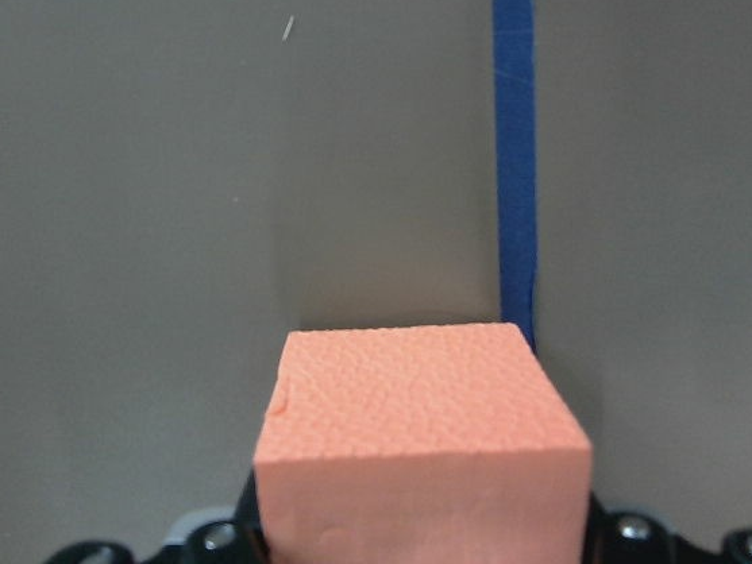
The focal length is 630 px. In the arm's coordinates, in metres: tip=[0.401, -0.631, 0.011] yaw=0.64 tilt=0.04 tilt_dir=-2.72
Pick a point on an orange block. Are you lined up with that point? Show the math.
Orange block: at (417, 445)
Spot straight below the gripper: (404, 446)
Offset right in the picture: about 0.001 m
Offset up in the picture: about 0.027 m
Picture right, in the arm's axes = (cos(yaw), sin(yaw)) = (cos(0.64), sin(0.64)) = (0.802, 0.597)
Picture up, in the arm's axes = (-sin(yaw), cos(yaw)) = (-0.597, 0.802)
Move = offset right * picture right + offset up * picture up = 0.001 * (0.802, 0.597) + 0.027 * (-0.597, 0.802) = (-0.015, 0.022) m
Goal = tip + move = (0.401, -0.631) + (-0.015, 0.022) = (0.386, -0.609) m
Distance to move = sqrt((-0.015)^2 + 0.022^2) = 0.027 m
Lined up (within 0.02 m)? 0.027 >= 0.02, so no
